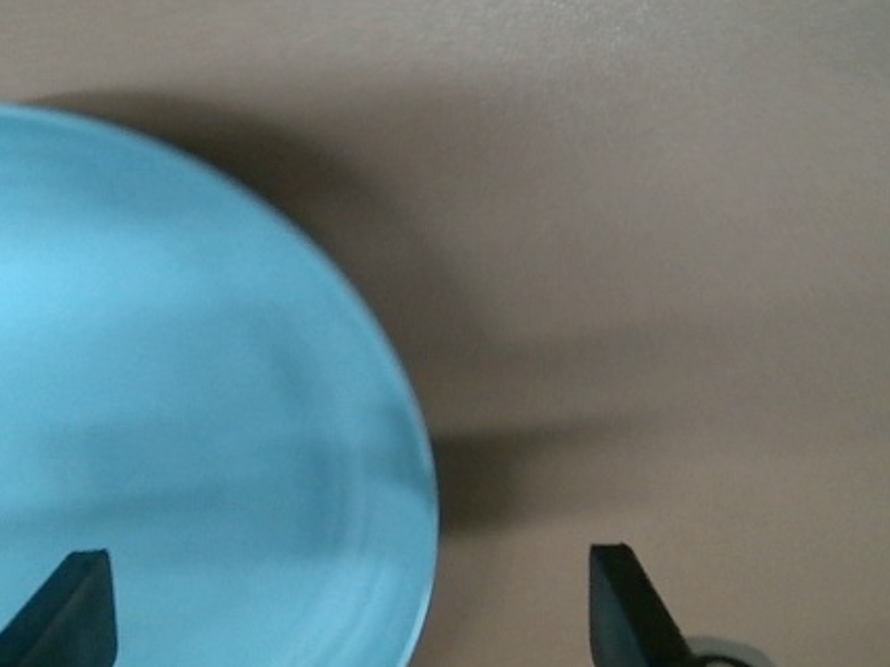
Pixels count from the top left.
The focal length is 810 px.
(1) left or right to line up w/ the blue plate at column 48, row 430?
Solution: left
(2) Distance the end effector must still advance to draw level with the blue plate at column 48, row 430?
Solution: About 45 mm.
(3) Homework: given the wrist camera view, must the robot's hand move up or down to point directly at the blue plate at column 48, row 430?
Solution: It has to go up to point at the blue plate at column 48, row 430.
